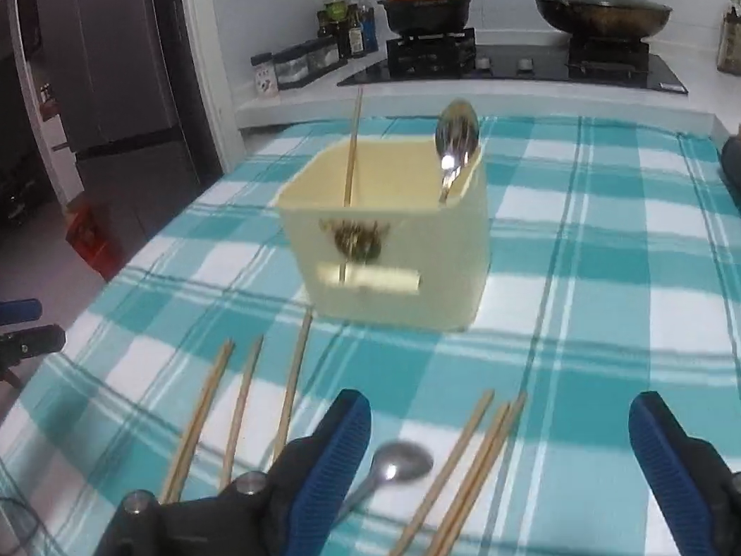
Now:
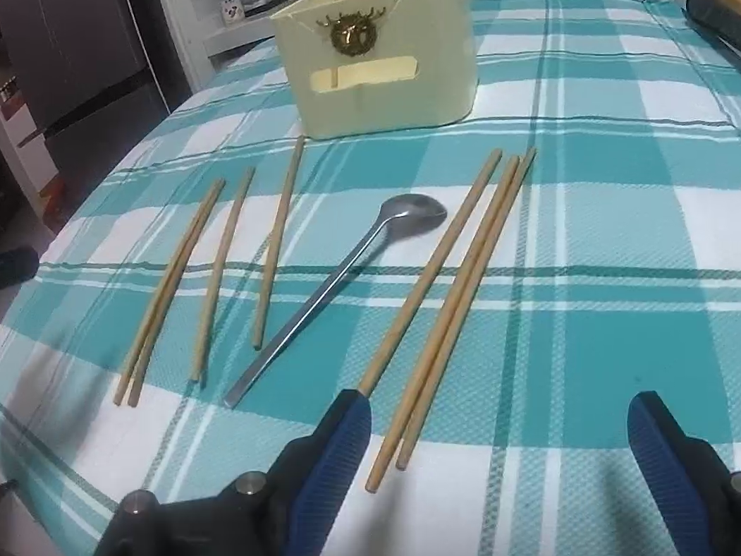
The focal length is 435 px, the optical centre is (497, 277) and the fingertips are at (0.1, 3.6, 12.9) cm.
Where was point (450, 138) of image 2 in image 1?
[449, 359]
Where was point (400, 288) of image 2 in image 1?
[385, 539]
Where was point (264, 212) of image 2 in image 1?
[269, 409]
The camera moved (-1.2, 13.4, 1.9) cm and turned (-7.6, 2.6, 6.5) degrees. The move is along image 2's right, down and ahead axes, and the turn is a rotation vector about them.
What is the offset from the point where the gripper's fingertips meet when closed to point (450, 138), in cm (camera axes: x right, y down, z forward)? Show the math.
Match in image 1: (449, 359)
Lens distortion: small
With the camera's turn undone = (449, 359) rotated by (7.6, -2.6, -6.5) degrees = (436, 307)
Disparity in y = 307 − 138 = 169 px
Pixels from centre = 307 − 277 = 30 px
Depth = (focal length × move down − pixels from centre × move ahead) ÷ disparity = (435 × 13.4 − 30 × 1.9) ÷ 169 = (5829 − 57) ÷ 169 = 5772 ÷ 169 = 34.2 cm
Right of the camera ≈ -3.8 cm
Down from the camera ≈ -11.3 cm
Offset = (right, down, depth) − fingertips = (-3.8, -11.3, 34.2) − (0.1, 3.6, 12.9) = (-3.9, -14.9, 21.3) cm
Between the fingers? no
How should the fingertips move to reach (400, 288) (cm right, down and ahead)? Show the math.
Match in image 1: (385, 539)
Lens distortion: too large to triangulate
Depth ≈ 22.8 cm
Right of the camera = (x − centre x) × depth ÷ focal length = (400 − 497) × 22.8 ÷ 435 = -5.1 cm
Down from the camera = (y − centre y) × depth ÷ focal length = (288 − 277) × 22.8 ÷ 435 = 0.6 cm
Offset = (right, down, depth) − fingertips = (-5.1, 0.6, 22.8) − (0.1, 3.6, 12.9) = (-5.2, -3.0, 9.9) cm
Between the fingers? no
